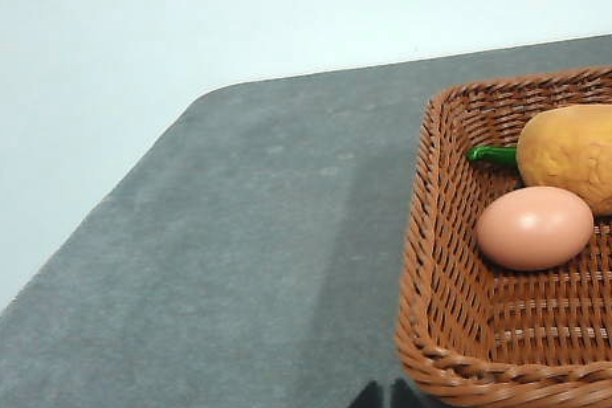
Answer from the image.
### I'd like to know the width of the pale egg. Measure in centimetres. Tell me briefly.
5.8 centimetres

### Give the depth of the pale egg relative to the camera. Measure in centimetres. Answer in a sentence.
I'd estimate 29.8 centimetres.

